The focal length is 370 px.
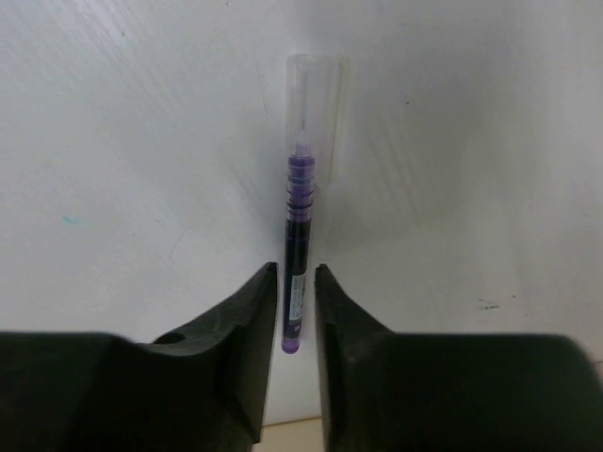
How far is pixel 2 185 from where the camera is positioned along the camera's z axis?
0.140 metres

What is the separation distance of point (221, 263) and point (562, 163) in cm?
13.6

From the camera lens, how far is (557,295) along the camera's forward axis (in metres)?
0.167

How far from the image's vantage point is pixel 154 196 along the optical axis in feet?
0.462

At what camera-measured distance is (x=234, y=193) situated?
0.456 ft

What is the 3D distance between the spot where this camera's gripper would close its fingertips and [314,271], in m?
0.016

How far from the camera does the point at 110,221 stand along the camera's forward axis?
5.89 inches

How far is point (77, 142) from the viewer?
0.128 metres

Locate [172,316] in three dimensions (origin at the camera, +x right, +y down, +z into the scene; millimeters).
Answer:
(-69, 47, 187)

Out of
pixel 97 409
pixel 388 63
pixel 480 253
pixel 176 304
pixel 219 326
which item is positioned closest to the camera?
pixel 97 409

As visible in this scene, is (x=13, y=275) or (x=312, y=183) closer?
(x=312, y=183)

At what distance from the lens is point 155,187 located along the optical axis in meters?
0.139

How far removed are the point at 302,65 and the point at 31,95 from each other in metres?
0.089

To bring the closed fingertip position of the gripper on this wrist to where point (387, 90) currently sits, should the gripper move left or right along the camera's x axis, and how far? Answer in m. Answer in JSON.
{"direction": "right", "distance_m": 0.030}

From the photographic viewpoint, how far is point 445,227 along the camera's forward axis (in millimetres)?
145

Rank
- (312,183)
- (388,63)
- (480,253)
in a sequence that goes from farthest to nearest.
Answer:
(480,253)
(312,183)
(388,63)

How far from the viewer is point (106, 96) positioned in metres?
0.118

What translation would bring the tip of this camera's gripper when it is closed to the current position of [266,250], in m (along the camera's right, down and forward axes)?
(-0.013, -0.007, 0.007)

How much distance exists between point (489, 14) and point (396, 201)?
65 millimetres

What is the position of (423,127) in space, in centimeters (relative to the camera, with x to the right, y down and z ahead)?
(3.7, -3.1, 12.0)

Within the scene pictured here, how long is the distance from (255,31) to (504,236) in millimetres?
119

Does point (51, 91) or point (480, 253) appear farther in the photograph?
point (480, 253)

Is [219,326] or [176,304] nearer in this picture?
[219,326]

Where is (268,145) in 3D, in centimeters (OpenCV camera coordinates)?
(-1.4, -2.7, 12.6)

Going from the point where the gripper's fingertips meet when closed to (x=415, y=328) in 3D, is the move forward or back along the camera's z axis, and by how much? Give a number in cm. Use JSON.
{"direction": "forward", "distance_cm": 3.6}

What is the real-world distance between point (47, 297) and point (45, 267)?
22mm

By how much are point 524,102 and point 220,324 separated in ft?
0.363
